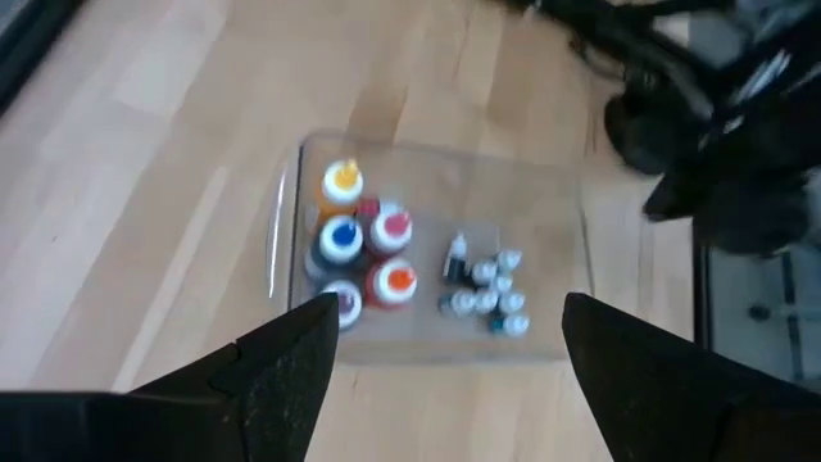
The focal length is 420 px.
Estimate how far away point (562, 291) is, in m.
0.46
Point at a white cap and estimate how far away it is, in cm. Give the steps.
Location: (338, 254)
Edges: (341, 216), (341, 263)
Apparent size = 263 − 216 = 47 px
Actual size ≈ 3.3 cm
Distance from the camera = focal length × actual size / apparent size = 420 × 3.3 / 47 = 29.5 cm
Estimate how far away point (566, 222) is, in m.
0.49
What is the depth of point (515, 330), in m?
0.38
